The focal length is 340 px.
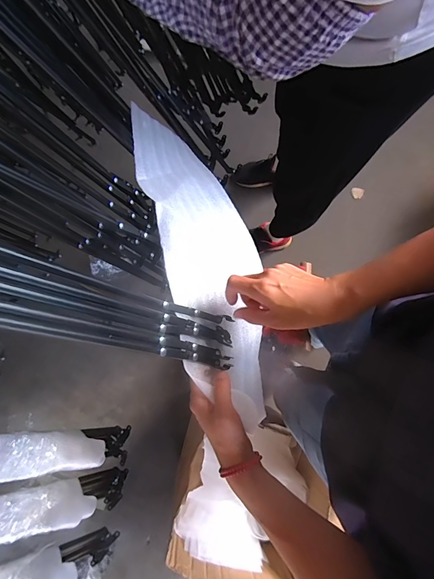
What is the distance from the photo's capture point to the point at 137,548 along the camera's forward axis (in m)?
1.108

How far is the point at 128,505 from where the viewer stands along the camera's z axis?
112.4cm

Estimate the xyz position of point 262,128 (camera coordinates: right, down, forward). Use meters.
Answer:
(0.187, -0.661, 1.388)

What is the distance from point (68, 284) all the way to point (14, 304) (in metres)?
0.119

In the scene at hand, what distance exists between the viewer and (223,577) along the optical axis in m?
0.670

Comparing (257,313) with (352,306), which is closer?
(352,306)

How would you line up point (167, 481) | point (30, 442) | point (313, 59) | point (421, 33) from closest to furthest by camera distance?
point (313, 59), point (421, 33), point (30, 442), point (167, 481)

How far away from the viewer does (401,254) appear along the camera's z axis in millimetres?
322

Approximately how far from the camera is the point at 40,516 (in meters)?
0.441

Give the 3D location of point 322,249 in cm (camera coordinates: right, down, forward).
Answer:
(45.8, -17.4, 146.6)

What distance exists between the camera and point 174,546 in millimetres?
694

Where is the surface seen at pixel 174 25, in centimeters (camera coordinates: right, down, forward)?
(-4.4, -27.9, 35.3)

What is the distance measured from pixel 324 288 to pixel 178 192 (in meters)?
0.239

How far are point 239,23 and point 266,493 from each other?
0.446 metres

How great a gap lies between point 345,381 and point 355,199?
1.212m

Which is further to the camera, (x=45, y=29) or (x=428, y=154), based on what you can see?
(x=428, y=154)

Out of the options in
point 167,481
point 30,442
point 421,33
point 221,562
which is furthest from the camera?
point 167,481

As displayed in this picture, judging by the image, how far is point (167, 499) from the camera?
46.56 inches

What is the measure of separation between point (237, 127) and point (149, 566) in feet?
5.393

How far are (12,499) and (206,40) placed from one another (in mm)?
585

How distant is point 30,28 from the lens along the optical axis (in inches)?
18.59

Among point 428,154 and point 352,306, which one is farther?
point 428,154

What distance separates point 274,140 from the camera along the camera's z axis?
1426 mm
